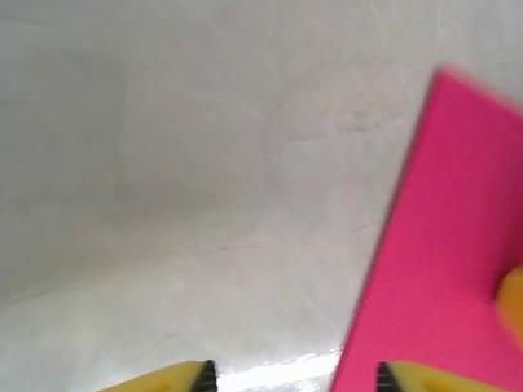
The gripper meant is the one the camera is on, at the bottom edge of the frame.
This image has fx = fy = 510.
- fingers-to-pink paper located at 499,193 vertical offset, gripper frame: 0.2 cm up
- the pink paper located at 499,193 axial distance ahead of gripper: 7.8 cm
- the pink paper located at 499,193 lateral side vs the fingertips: right
